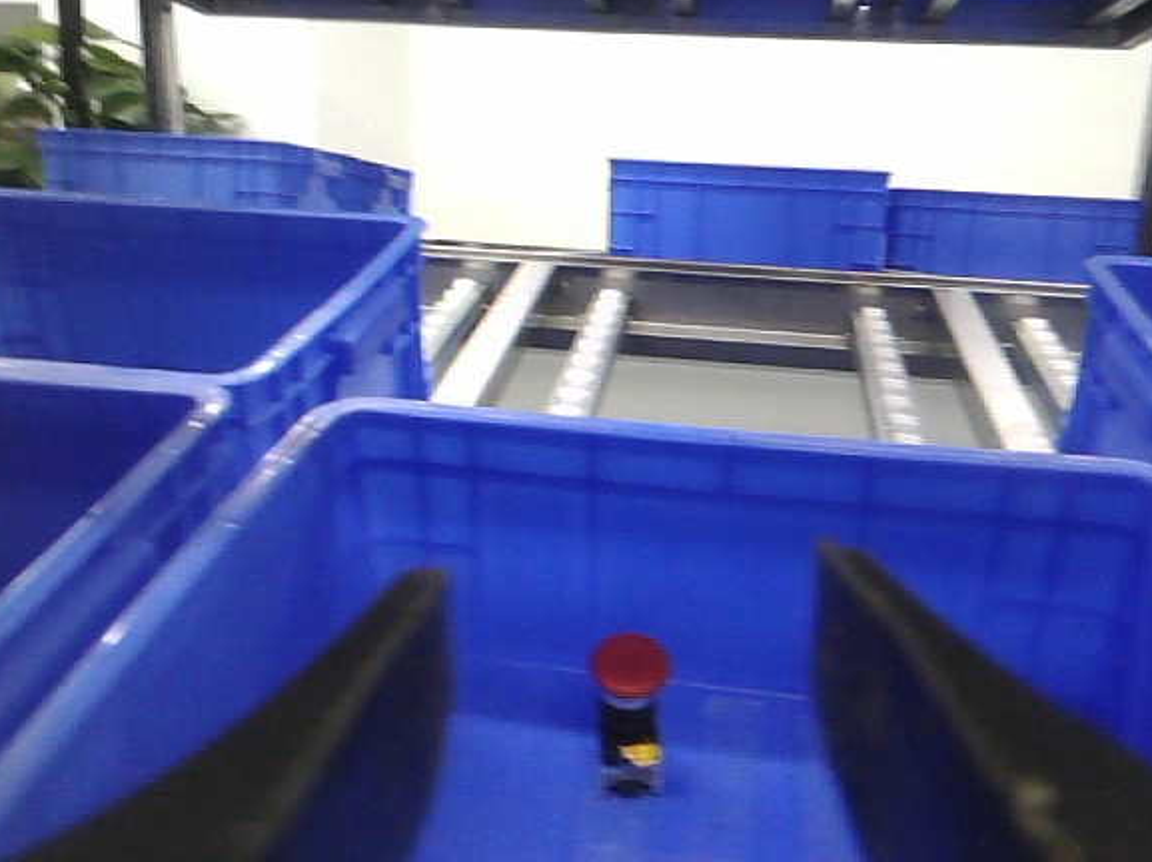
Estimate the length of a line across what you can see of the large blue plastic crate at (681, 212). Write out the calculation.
Real size: about 39.7 cm
Opposite edges: (611, 209), (885, 221)
Size in pixels = sqrt((885 - 611)^2 + (221 - 209)^2) = 274 px
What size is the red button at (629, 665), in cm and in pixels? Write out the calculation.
Real size: about 3.6 cm
Opposite edges: (591, 665), (669, 665)
Size in pixels = 669 - 591 = 78 px
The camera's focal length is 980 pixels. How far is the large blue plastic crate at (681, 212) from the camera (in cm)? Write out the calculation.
Distance = focal length * real size / size in pixels = 980 * 39.7 / 274 = 142.0 cm
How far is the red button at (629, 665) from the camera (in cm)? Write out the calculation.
Distance = focal length * real size / size in pixels = 980 * 3.6 / 78 = 45.2 cm
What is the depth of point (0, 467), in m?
0.564
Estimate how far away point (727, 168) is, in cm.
141.9
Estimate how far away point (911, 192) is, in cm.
168.3
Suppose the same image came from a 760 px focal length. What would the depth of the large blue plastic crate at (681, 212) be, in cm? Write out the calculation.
Distance = focal length * real size / size in pixels = 760 * 39.7 / 274 = 110.1 cm
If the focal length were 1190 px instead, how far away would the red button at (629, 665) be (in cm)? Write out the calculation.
Distance = focal length * real size / size in pixels = 1190 * 3.6 / 78 = 54.9 cm
